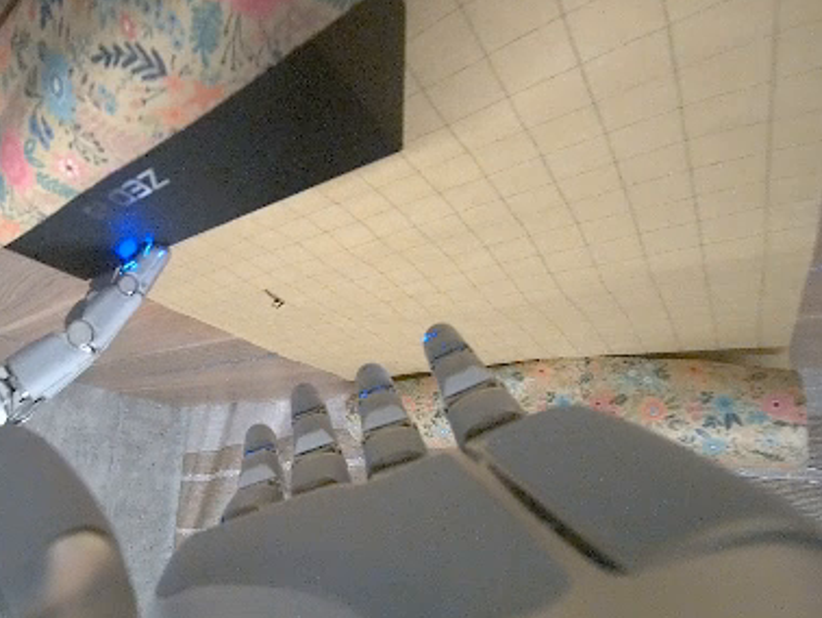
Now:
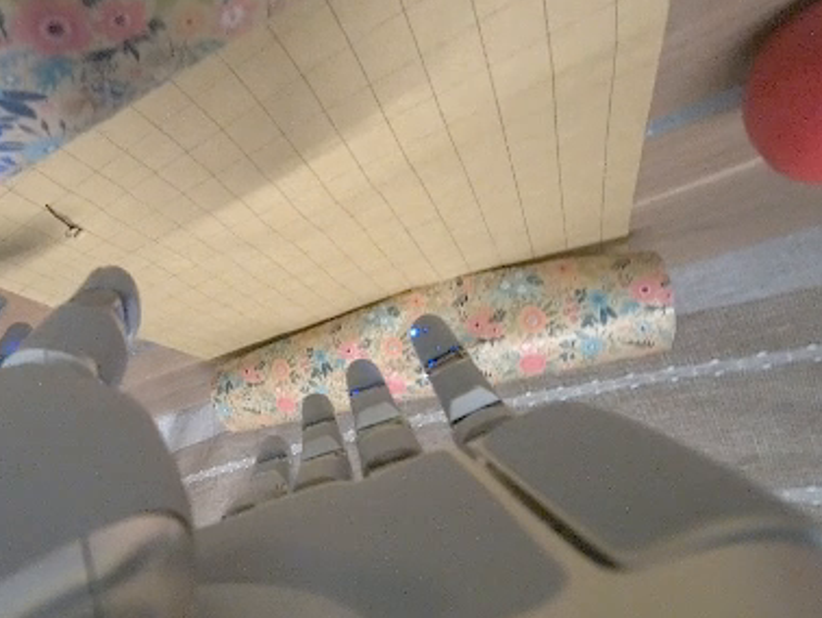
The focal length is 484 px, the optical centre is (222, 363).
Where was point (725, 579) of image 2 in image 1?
on the gripper
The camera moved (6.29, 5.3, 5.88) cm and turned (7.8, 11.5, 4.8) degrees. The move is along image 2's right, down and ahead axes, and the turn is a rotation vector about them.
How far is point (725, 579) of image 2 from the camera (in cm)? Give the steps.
Same point in image 1: it moves with the camera, so can't triangulate
Estimated depth ≈ 5.0 cm
